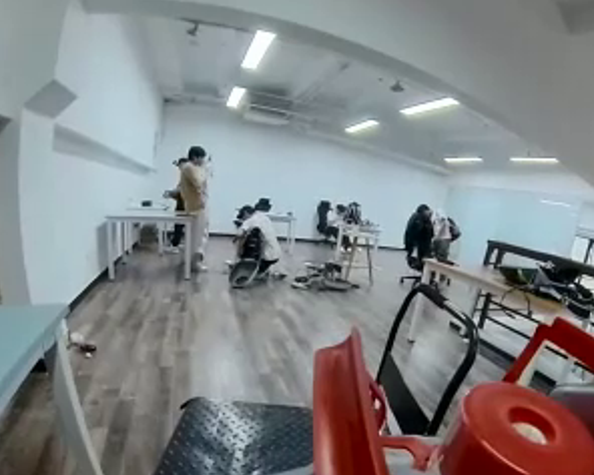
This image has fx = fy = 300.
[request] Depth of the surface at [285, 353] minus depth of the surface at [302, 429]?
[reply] Roughly 0.96 metres
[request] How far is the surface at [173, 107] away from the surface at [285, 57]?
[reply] Roughly 2.95 metres
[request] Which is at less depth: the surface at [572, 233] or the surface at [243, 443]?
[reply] The surface at [243, 443]
